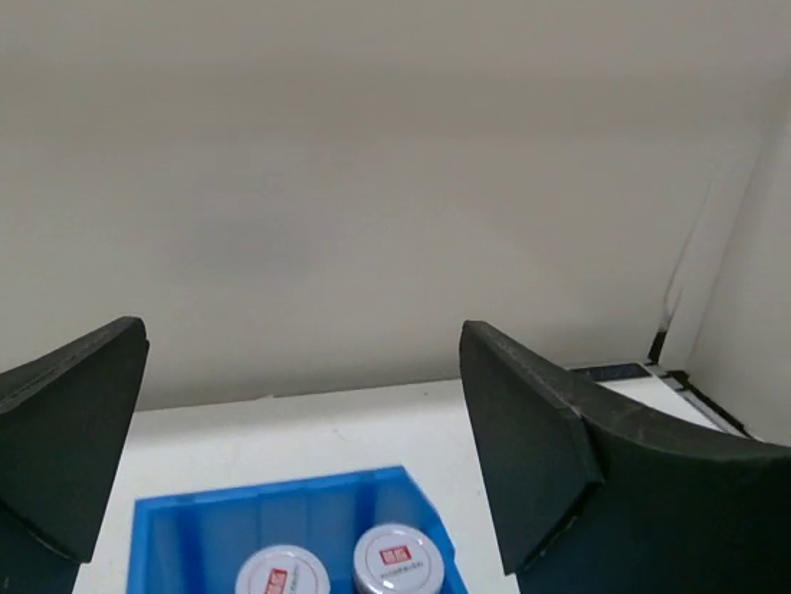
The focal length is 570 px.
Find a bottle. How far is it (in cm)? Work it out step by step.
Location: (399, 571)
Edges: (354, 565), (443, 565)
Size in the image = 443 - 354 = 89 px
Real size: about 6.1 cm
Distance = focal length * real size / size in the image = 570 * 6.1 / 89 = 39.1 cm
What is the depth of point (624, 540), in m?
0.068
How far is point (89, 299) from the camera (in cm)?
60.3
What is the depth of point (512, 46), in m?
0.567
